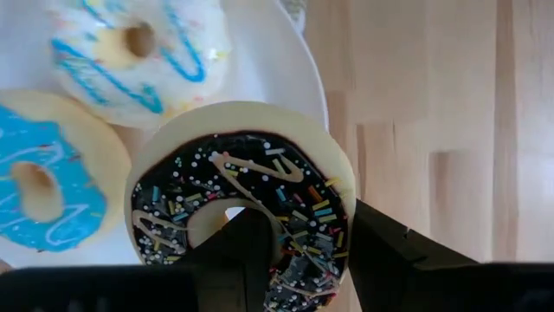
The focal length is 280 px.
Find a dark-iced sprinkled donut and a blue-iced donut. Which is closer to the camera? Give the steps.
Dark-iced sprinkled donut: pixel (247, 165), depth ≈ 7.5 cm
Blue-iced donut: pixel (56, 139), depth ≈ 11.9 cm
Compare the depths: 7.5 < 11.9
Answer: dark-iced sprinkled donut
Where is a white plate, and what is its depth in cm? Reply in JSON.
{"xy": [273, 77], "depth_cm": 15.4}
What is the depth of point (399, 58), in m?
0.168
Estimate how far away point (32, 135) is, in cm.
11.6
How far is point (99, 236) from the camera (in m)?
0.137
